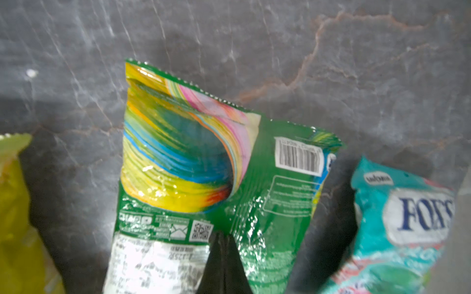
how far left or right do the fingers have to go to be in line with the teal bag located at (x=402, y=229) -> right: 4.7 inches
Compute the distance along the gripper's forward axis from the finger tips to the teal bag located at (x=402, y=229). -> approx. 0.5 inches
